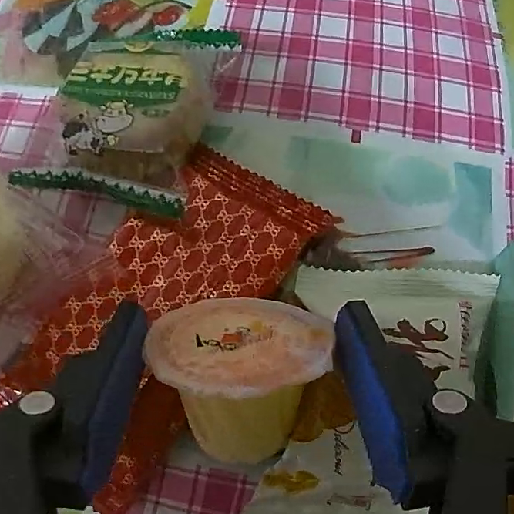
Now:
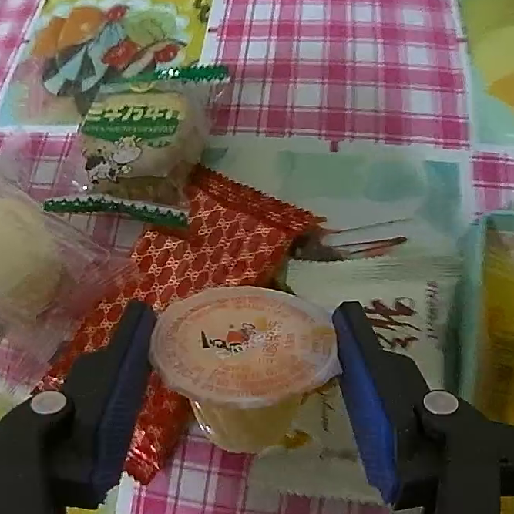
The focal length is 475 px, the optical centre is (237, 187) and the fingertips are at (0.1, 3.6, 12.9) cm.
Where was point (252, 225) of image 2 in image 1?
[259, 221]
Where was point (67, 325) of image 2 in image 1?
[27, 324]
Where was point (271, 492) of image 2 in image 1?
out of view
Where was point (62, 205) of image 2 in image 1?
[30, 178]
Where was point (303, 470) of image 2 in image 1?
out of view
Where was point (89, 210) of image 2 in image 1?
[62, 187]
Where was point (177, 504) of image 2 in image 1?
out of view
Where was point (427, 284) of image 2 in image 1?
[459, 305]
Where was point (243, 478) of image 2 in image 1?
out of view
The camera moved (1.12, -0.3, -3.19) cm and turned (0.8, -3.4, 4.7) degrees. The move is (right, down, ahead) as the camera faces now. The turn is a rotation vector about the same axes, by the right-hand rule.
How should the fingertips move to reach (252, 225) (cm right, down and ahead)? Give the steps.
In image 1: (259, 221)
Lens distortion: small
With the camera's turn undone = (259, 221) rotated by (-0.8, 3.4, -4.7) degrees = (290, 225)
Parallax in x = 290 − 252 = 38 px
Pixels from centre = 290 − 237 = 53 px
Depth = (focal length × move right − pixels from centre × move ahead) ÷ parallax = (475 × 1.12 − 53 × (-3.19)) ÷ 38 = (532 − (-169.07)) ÷ 38 = 701.07 ÷ 38 = 18.4 cm
Right of the camera = (x − centre x) × depth ÷ focal length = (252 − 237) × 18.4 ÷ 475 = 0.6 cm
Down from the camera = (y − centre y) × depth ÷ focal length = (225 − 187) × 18.4 ÷ 475 = 1.5 cm
From the fingertips = (right, down, depth) − fingertips = (0.6, 1.5, 18.4) − (0.1, 3.6, 12.9) = (0.5, -2.1, 5.5) cm
Between the fingers? no
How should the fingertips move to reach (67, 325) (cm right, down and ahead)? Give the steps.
In image 1: (27, 324)
Lens distortion: too large to triangulate
Depth ≈ 17.3 cm
Right of the camera ≈ -6.7 cm
Down from the camera ≈ 5.4 cm
From the fingertips = (right, down, depth) − fingertips = (-6.7, 5.4, 17.3) − (0.1, 3.6, 12.9) = (-6.8, 1.8, 4.4) cm
Between the fingers? no
